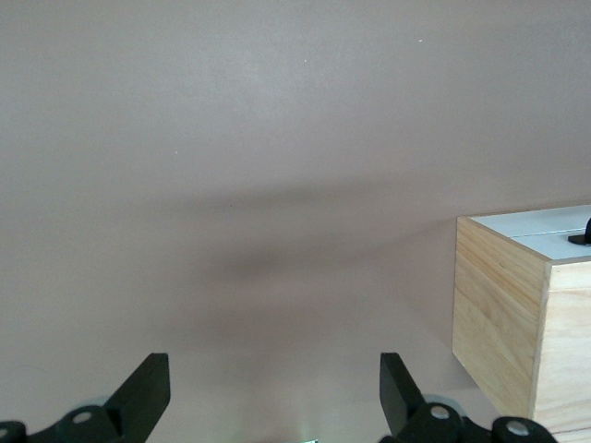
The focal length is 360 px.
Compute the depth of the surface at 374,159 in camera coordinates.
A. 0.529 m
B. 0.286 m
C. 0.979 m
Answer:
A. 0.529 m
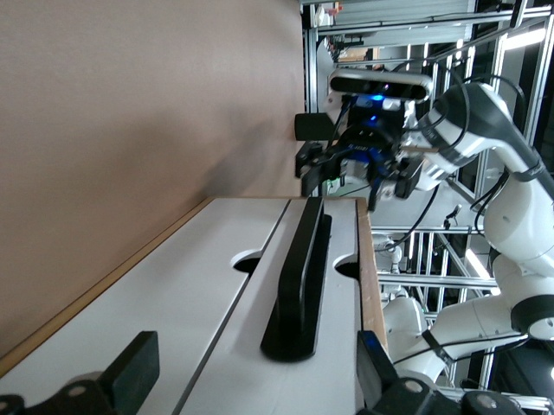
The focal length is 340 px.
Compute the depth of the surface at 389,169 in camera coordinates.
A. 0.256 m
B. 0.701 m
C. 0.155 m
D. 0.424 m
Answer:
D. 0.424 m
